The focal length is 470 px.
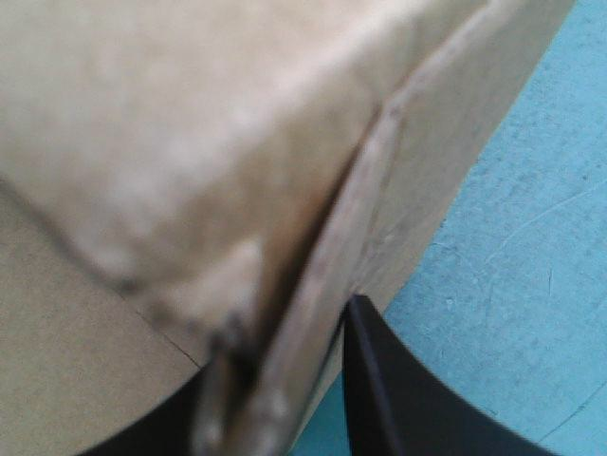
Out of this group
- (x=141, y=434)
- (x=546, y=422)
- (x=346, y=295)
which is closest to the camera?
(x=141, y=434)

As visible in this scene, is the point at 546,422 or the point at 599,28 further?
the point at 599,28

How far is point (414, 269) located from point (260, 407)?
6.12 inches

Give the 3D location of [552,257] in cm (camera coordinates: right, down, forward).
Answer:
(11.9, 2.5, 22.5)

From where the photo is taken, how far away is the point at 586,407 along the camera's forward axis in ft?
0.667

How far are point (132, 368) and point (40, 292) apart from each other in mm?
63

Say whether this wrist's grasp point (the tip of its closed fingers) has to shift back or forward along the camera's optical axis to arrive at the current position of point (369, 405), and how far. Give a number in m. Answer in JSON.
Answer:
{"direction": "back", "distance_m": 0.041}

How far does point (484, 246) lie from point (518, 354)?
51mm

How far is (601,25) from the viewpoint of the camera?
0.262 metres

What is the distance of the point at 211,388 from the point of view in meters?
0.078

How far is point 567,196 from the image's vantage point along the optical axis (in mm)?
234

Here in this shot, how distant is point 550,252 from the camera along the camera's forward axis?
0.742ft

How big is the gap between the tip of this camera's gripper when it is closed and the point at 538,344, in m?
0.142

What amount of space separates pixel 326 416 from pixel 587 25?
250 mm

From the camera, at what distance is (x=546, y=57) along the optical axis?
260 mm

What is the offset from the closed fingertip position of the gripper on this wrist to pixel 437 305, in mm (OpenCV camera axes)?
(63, 15, 100)

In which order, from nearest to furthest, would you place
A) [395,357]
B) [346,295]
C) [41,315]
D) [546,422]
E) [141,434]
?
[141,434] → [395,357] → [346,295] → [546,422] → [41,315]

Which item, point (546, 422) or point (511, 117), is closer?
point (546, 422)

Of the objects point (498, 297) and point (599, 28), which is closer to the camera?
point (498, 297)

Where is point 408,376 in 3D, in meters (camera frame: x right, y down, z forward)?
(0.018, 0.029, 0.081)

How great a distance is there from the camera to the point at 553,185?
23.7 cm

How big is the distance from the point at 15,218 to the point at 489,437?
10.26 inches

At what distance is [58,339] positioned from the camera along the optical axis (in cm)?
23.0

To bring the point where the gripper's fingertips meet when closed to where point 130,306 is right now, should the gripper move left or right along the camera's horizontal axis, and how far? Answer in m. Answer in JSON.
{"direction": "left", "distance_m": 0.086}

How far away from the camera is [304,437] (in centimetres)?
21.0

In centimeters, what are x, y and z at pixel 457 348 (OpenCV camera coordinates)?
(7.1, 6.5, 21.6)

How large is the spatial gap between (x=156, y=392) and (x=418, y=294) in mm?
131
